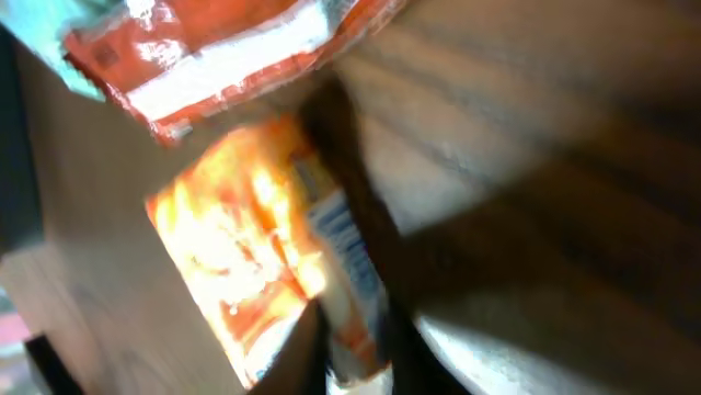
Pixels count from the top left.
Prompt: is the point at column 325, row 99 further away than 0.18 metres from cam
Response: No

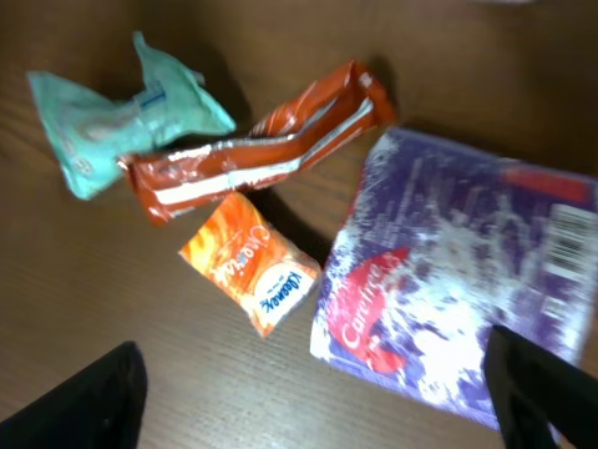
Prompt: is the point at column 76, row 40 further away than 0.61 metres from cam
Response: No

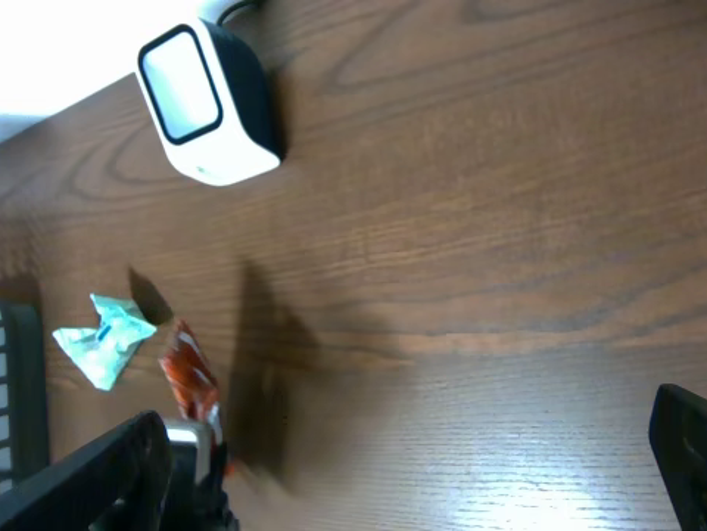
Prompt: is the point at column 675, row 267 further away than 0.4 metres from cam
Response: No

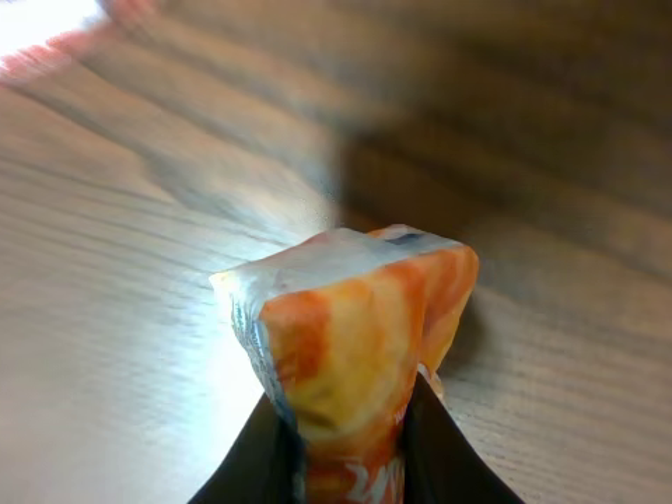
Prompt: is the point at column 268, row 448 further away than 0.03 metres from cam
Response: Yes

